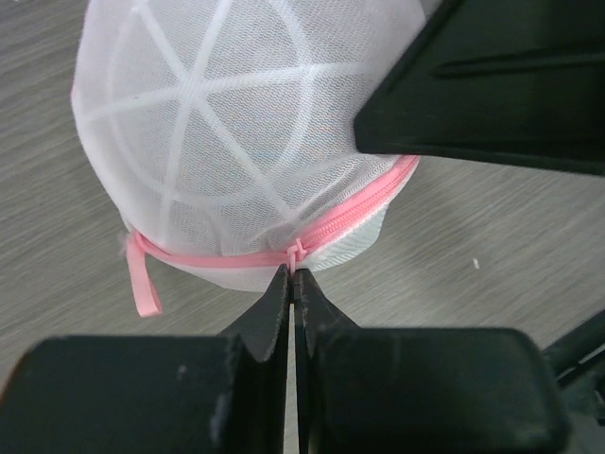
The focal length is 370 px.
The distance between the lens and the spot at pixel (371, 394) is 3.1 cm.
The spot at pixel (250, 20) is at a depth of 12.7 cm.
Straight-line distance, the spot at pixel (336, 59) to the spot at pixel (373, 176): 4.2 cm.
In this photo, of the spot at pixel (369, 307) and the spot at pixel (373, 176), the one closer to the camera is the spot at pixel (373, 176).
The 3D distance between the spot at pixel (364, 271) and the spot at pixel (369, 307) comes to 2.9 cm.
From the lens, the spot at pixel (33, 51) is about 26.6 cm away.
